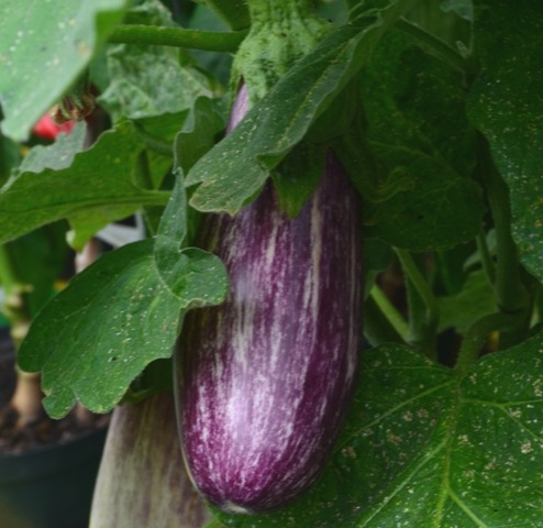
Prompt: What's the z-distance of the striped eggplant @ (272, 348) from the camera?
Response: That's 0.602 metres.

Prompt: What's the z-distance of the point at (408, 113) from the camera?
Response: That's 0.741 metres.

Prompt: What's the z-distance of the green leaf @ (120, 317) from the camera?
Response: That's 0.638 metres.

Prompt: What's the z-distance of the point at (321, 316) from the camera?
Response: That's 0.606 metres.

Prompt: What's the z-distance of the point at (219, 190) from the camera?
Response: That's 0.587 metres.

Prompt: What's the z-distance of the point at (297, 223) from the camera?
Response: That's 0.614 metres.

